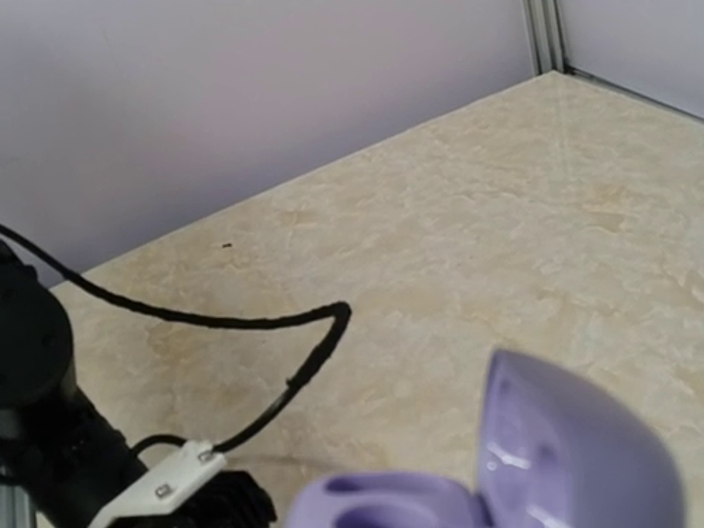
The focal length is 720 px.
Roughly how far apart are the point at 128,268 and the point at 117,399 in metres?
0.222

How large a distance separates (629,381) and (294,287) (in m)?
0.309

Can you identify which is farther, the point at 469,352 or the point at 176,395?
the point at 176,395

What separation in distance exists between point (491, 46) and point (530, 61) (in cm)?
7.1

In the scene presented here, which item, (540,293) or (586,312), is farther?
(540,293)

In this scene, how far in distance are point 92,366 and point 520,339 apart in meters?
0.371

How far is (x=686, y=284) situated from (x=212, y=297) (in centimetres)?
41.0

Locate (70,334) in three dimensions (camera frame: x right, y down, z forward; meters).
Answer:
(-0.118, 0.029, 0.291)

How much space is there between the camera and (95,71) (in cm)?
74.4

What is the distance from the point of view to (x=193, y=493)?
27.8cm

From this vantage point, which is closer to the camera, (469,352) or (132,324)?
(469,352)

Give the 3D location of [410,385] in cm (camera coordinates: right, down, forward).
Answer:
(4.1, 8.4, 49.8)

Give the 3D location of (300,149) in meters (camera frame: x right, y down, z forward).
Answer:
(-0.063, -0.140, 0.880)

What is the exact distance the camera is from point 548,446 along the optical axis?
78mm

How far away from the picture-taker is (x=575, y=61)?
936 millimetres

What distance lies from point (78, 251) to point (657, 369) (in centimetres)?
64.6

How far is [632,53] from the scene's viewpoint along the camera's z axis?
815 millimetres

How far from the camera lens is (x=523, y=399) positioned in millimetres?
88

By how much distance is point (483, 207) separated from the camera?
2.198 feet

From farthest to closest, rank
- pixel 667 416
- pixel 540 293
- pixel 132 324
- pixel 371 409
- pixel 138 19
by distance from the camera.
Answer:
pixel 138 19 → pixel 132 324 → pixel 540 293 → pixel 371 409 → pixel 667 416

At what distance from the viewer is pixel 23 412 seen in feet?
0.917

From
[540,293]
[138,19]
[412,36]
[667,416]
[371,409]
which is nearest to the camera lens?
[667,416]

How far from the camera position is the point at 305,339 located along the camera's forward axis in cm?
57.4
